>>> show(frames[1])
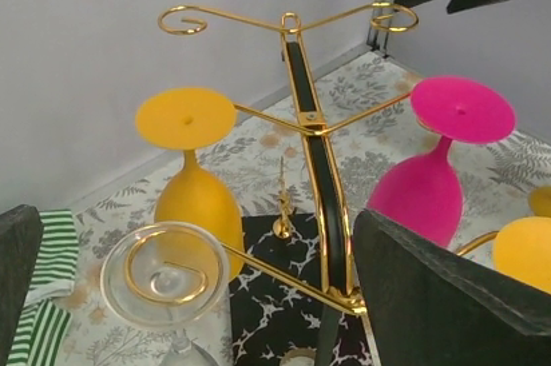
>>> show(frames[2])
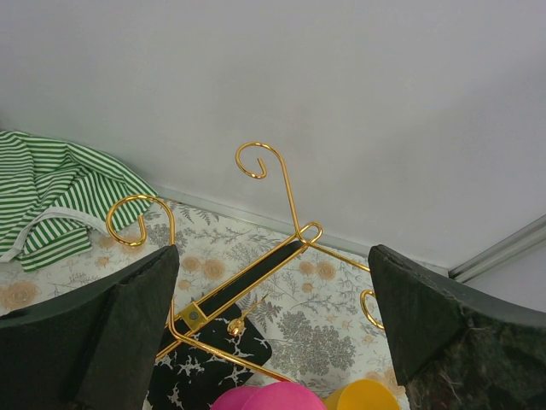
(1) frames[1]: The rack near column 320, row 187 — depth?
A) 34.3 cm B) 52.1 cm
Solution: A) 34.3 cm
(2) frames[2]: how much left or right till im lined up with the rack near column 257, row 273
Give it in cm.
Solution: 1.7 cm left.
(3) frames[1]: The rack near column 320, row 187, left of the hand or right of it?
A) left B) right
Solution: B) right
